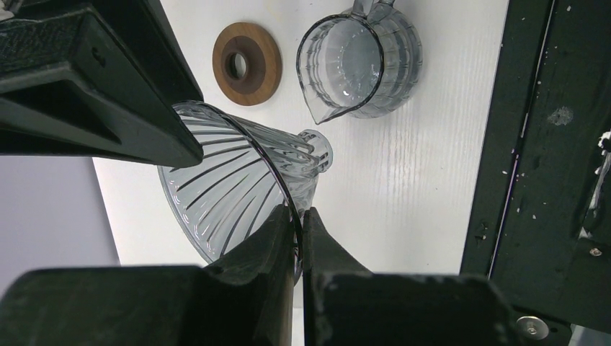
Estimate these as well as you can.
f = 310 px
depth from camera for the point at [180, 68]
Maybe 146mm.
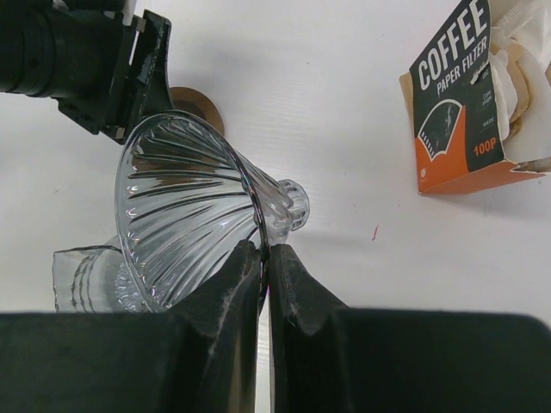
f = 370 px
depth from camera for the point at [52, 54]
Maybe 223mm.
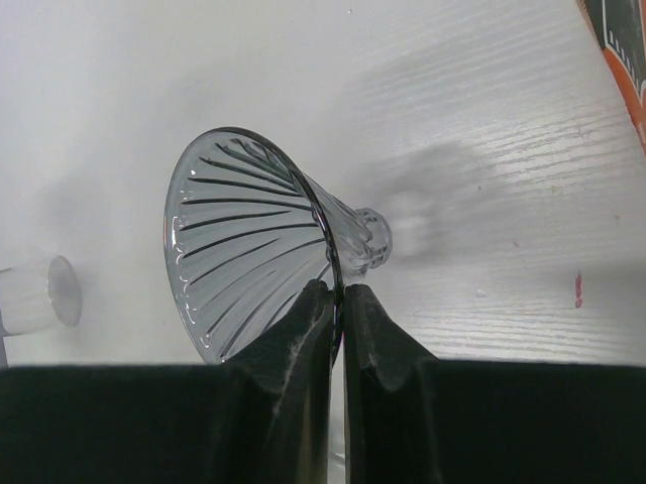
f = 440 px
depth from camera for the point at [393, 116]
Maybe 241mm.
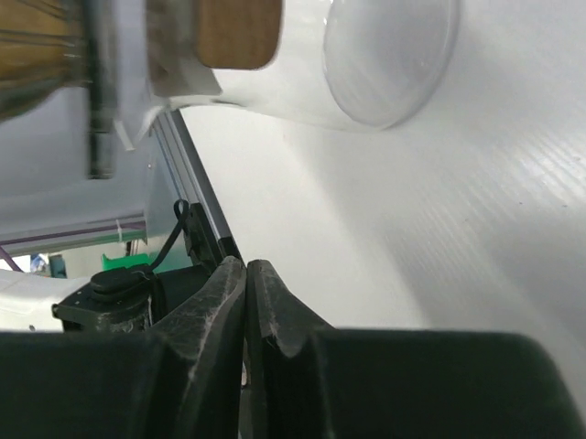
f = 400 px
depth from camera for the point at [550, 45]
Maybe 134mm.
